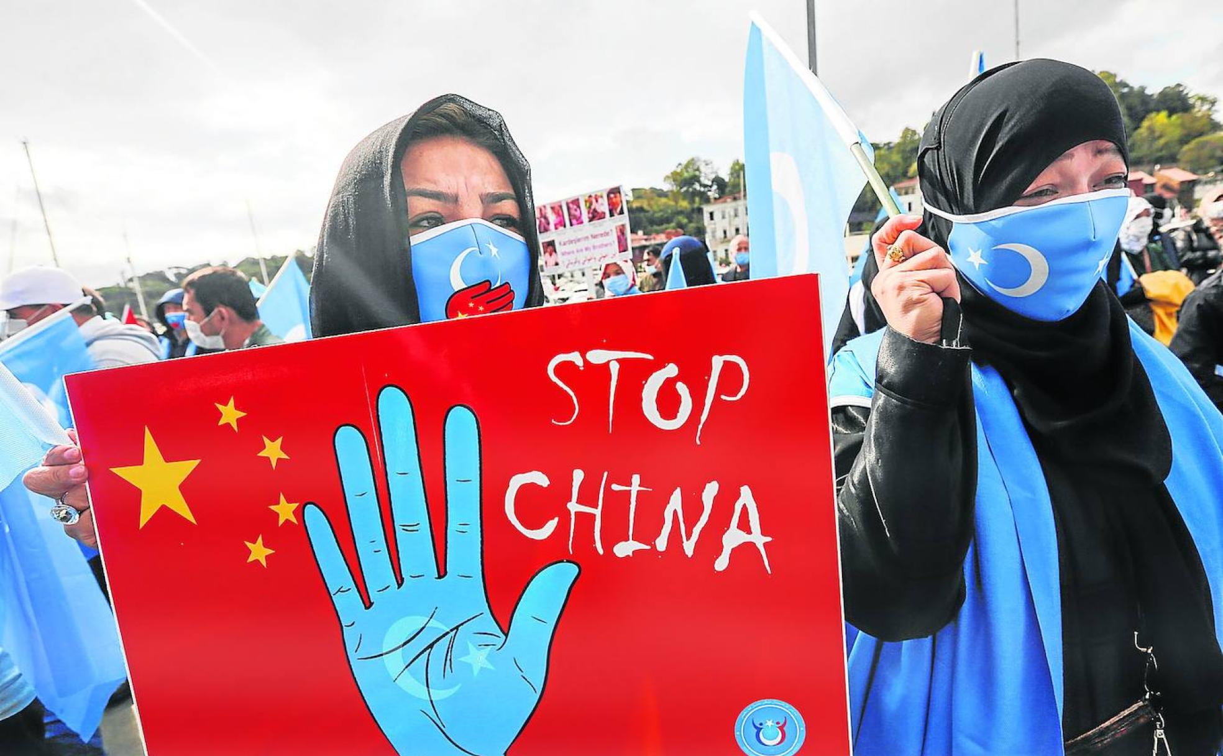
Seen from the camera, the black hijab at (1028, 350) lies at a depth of twenty-nine inches.
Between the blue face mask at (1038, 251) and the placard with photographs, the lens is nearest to the blue face mask.
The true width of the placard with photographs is seventeen inches.
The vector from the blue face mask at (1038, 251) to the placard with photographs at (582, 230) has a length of one hundred fifteen inches.
